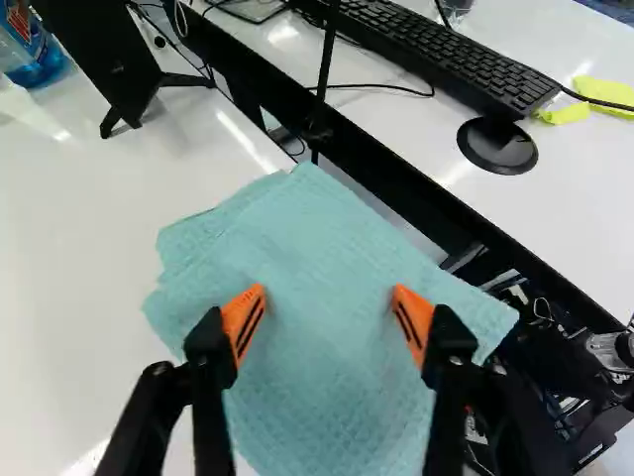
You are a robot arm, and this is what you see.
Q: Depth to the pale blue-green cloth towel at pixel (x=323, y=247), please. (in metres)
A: ~0.193 metres
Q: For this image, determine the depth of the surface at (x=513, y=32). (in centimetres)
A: ~37.9 centimetres
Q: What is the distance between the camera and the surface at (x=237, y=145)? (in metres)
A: ~0.278 metres
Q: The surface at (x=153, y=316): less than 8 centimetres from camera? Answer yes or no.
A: No
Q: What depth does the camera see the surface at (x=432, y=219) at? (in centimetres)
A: ~26.9 centimetres
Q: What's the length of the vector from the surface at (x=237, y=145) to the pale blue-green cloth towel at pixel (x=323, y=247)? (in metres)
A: ~0.179 metres
